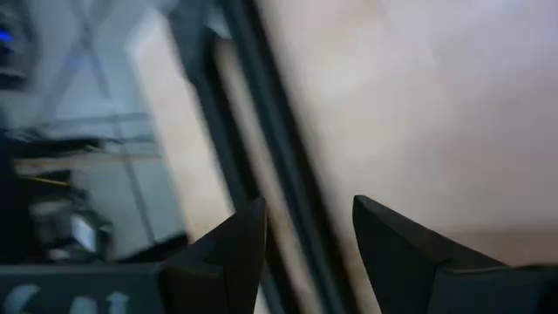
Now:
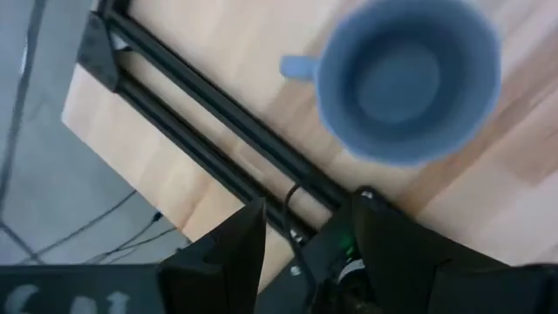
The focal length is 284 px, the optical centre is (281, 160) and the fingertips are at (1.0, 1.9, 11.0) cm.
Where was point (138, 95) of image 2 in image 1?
[207, 95]
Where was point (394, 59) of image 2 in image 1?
out of view
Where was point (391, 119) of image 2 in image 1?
out of view
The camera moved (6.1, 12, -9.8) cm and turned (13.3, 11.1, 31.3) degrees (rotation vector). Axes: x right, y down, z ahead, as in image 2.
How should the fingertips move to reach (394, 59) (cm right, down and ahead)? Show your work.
Same point in image 1: out of view, so can't triangulate
Estimated depth ≈ 21.9 cm
Right of the camera = (x − centre x) × depth / focal length = (394 − 281) × 21.9 / 284 = 8.7 cm
Down from the camera = (y − centre y) × depth / focal length = (59 − 160) × 21.9 / 284 = -7.8 cm
Offset = (right, down, depth) − fingertips = (8.7, -7.8, 21.9) − (1.0, 1.9, 11.0) = (7.7, -9.7, 10.9) cm
Between the fingers? no
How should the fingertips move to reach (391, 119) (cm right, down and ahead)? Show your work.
Same point in image 1: out of view, so can't triangulate
Estimated depth ≈ 23.2 cm
Right of the camera = (x − centre x) × depth / focal length = (391 − 281) × 23.2 / 284 = 9.0 cm
Down from the camera = (y − centre y) × depth / focal length = (119 − 160) × 23.2 / 284 = -3.3 cm
Offset = (right, down, depth) − fingertips = (9.0, -3.3, 23.2) − (1.0, 1.9, 11.0) = (8.0, -5.2, 12.2) cm
Between the fingers? no
